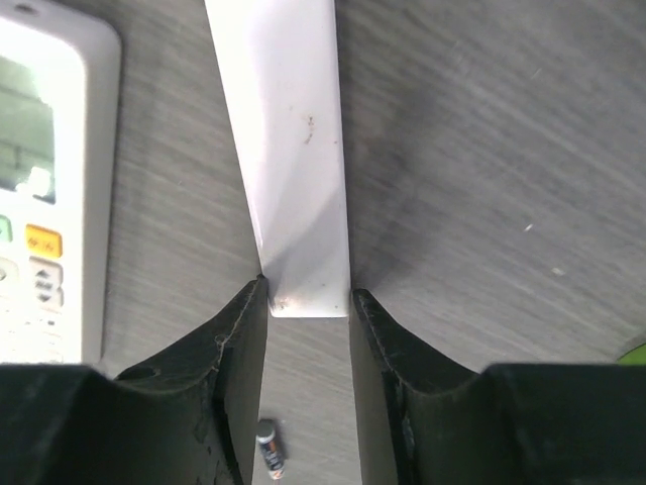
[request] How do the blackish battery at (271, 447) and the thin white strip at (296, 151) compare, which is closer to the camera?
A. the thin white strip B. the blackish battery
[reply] A
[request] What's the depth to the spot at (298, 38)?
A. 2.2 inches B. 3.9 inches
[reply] B
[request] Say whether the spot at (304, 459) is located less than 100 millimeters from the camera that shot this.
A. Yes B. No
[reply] B
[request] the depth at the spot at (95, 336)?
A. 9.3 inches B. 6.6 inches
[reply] B
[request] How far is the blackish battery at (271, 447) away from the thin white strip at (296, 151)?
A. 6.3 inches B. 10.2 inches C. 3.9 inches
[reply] A
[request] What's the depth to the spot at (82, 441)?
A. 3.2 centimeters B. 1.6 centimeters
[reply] A
